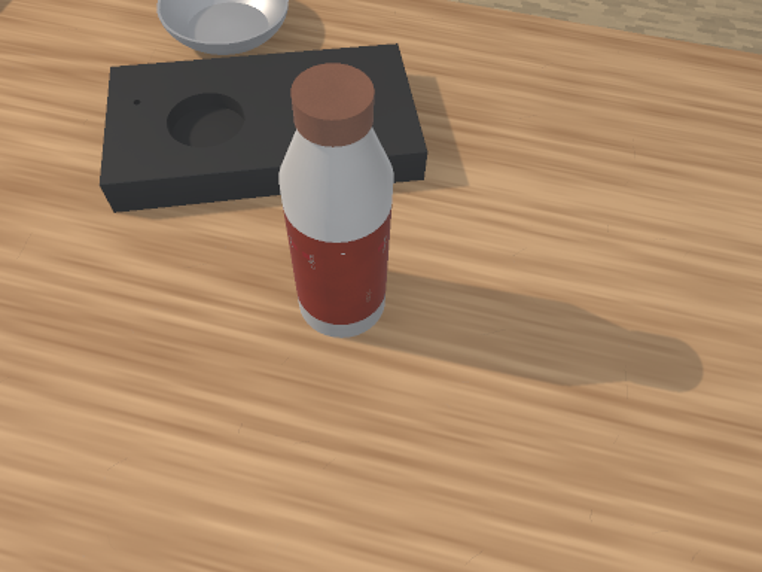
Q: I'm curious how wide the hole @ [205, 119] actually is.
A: around 1.9 inches
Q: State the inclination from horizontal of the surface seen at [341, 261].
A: around 90°
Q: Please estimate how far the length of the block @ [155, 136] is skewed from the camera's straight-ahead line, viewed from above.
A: around 78°
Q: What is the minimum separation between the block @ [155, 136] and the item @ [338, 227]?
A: around 2.2 inches
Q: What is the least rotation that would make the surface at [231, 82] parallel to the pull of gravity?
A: around 90°
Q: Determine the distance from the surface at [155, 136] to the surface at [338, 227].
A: around 7.2 inches
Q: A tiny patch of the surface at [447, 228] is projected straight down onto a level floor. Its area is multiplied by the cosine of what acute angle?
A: around 0°
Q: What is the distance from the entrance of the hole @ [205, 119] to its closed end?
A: around 0.5 inches
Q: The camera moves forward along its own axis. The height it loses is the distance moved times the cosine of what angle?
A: around 32°
